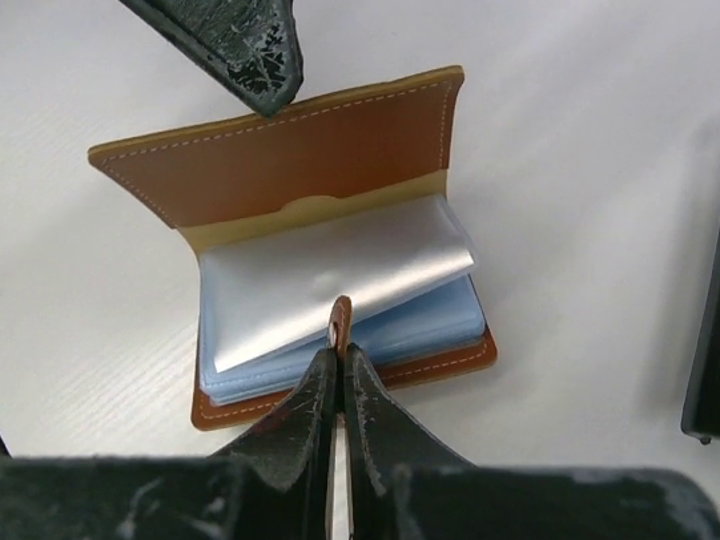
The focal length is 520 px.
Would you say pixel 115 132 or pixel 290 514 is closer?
pixel 290 514

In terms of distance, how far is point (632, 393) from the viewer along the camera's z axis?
0.580 feet

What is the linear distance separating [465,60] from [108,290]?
0.189m

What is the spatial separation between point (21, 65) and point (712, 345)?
0.341 m

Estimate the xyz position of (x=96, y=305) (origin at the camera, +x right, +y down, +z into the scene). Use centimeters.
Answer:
(-11.2, 1.5, 21.9)

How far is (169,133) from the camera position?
0.452ft

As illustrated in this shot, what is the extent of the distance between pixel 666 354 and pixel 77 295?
23.3 cm

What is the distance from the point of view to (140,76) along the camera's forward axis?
266mm

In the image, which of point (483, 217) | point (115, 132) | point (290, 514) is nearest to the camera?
point (290, 514)

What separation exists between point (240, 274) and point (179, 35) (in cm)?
8.2

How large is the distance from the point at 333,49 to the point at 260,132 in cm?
13.5

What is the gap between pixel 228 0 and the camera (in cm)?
11.4

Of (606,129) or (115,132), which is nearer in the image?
(606,129)

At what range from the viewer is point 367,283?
162 millimetres

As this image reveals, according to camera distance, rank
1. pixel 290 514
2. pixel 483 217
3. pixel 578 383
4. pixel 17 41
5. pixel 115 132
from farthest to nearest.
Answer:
pixel 17 41 → pixel 115 132 → pixel 483 217 → pixel 578 383 → pixel 290 514

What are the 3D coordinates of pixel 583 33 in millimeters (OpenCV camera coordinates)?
(101, -107, 239)

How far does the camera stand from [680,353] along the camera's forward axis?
7.08 inches

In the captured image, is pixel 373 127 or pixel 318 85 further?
pixel 318 85

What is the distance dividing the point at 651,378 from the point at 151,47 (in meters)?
0.276

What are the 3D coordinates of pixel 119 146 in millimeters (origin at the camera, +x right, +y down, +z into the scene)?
(-64, -32, 138)

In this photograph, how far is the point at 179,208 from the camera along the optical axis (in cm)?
16.3

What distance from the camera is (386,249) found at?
0.550 feet

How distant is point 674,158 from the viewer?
209 mm
